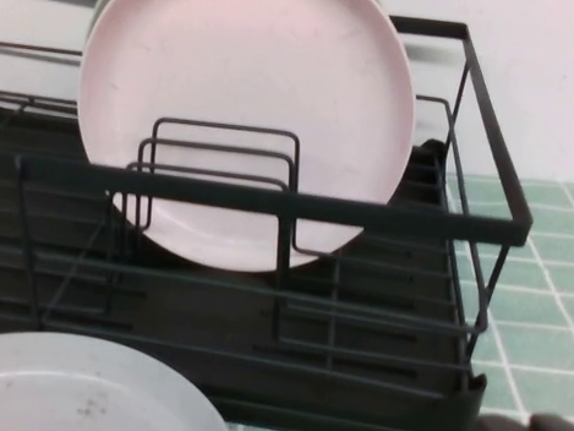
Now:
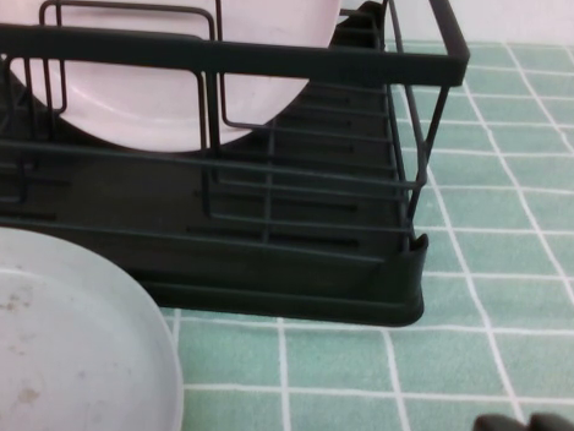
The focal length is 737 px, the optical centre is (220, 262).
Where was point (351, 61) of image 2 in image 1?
[421, 219]
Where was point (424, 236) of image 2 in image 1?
[482, 376]
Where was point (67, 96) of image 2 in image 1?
[151, 215]
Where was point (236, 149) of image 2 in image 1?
[305, 275]
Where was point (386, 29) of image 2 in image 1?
[447, 166]
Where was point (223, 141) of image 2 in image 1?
[292, 265]
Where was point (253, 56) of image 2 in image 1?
[332, 208]
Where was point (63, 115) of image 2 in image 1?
[146, 232]
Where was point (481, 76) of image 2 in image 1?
[539, 214]
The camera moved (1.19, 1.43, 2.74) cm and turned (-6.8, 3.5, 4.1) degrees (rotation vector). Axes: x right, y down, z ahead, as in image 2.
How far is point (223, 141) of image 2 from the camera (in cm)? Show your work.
Same point in image 1: (292, 265)
Lens distortion: small
Corrected for the turn = (292, 265) rotated by (6.8, -3.5, -4.1) degrees = (244, 174)
Disparity in y = 174 - 141 = 33 px
Pixels from centre = 174 - 262 = -88 px
Depth = (focal length · move down - pixels from centre · move ahead) / disparity = (737 · 1.43 - (-88) · 2.74) / 33 = (1053.91 - (-241.12)) / 33 = 1295.03 / 33 = 39.2 cm
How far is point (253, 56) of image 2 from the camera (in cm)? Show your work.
Same point in image 1: (332, 208)
Lens distortion: small
Corrected for the turn = (332, 208) rotated by (6.8, -3.5, -4.1) degrees = (280, 113)
Disparity in y = 113 - 56 = 57 px
Pixels from centre = 113 - 262 = -149 px
Depth = (focal length · move down - pixels from centre · move ahead) / disparity = (737 · 1.43 - (-149) · 2.74) / 57 = (1053.91 - (-408.26)) / 57 = 1462.17 / 57 = 25.7 cm
